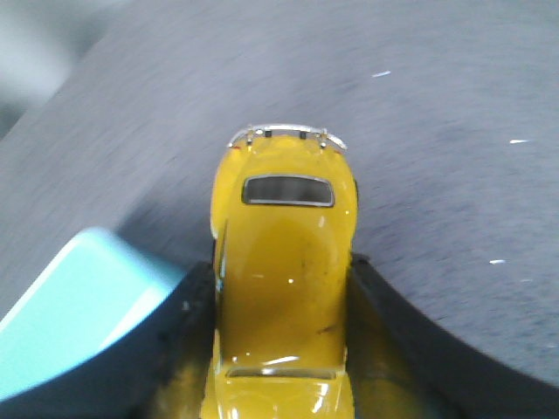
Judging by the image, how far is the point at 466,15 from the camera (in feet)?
1.095

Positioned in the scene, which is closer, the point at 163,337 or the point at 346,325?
the point at 163,337

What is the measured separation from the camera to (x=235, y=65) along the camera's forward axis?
34.6cm

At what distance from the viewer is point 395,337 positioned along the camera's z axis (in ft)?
0.248

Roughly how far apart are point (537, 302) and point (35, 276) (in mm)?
344

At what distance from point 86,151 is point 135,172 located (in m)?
0.046

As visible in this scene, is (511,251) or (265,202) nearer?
(265,202)

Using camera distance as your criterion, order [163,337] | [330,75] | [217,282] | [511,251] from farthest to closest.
[330,75]
[511,251]
[217,282]
[163,337]

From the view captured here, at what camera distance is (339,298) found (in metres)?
0.109

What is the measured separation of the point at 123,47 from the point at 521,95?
312 mm

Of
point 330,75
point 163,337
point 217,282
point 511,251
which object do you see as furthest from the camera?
point 330,75

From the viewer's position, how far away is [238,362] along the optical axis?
0.107m

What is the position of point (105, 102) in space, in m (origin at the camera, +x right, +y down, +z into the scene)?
(-0.141, -0.072, 0.351)

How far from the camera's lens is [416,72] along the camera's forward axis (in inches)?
12.84

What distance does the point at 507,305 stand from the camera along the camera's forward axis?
276 millimetres

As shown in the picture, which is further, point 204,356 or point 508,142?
point 508,142

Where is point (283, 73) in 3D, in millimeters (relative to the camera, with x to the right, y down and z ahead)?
(3, -93, 339)

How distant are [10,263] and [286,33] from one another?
0.902 ft

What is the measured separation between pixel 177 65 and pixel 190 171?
0.303 ft

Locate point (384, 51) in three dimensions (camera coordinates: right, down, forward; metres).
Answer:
(0.081, -0.109, 0.334)

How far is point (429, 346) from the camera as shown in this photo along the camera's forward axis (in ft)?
0.238

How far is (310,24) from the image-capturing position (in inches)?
13.70

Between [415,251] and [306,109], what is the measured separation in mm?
131
